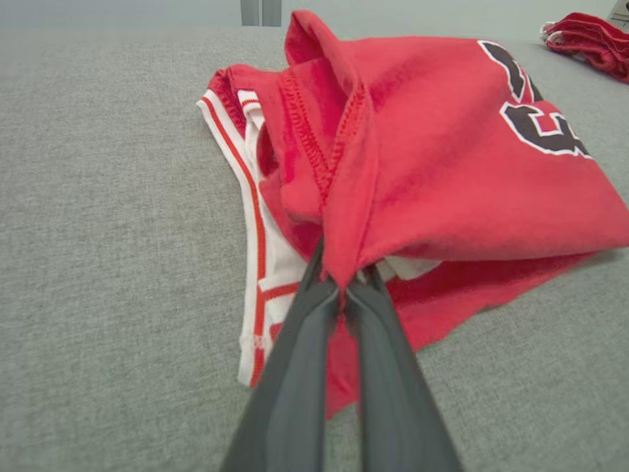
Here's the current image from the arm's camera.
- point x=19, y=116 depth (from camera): 18 cm
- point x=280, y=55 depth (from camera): 27 cm
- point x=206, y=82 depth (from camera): 23 cm
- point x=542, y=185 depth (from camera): 15 cm
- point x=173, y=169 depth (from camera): 17 cm
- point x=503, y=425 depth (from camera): 12 cm
